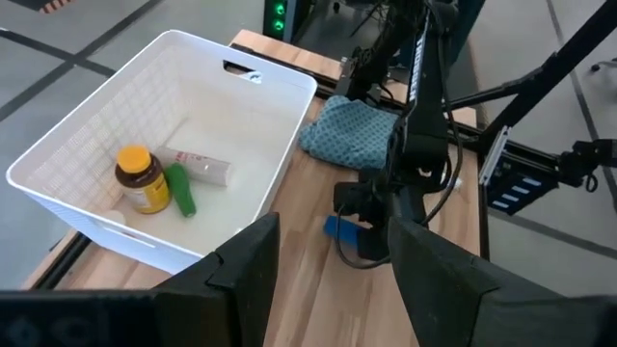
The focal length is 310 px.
How distant is point (331, 101) from point (130, 49)?
a. 7.7 meters
b. 3.8 meters
c. 1.9 meters
Answer: c. 1.9 meters
Between point (190, 231) and point (130, 49), which is at greater depth?
a. point (190, 231)
b. point (130, 49)
Answer: b. point (130, 49)
What distance separates point (371, 84) from the camera?
a. 0.5 meters
b. 0.8 meters
Answer: b. 0.8 meters
Which is nearer to the camera, would you say: point (331, 101) or point (85, 35)?
a. point (85, 35)
b. point (331, 101)
Answer: b. point (331, 101)
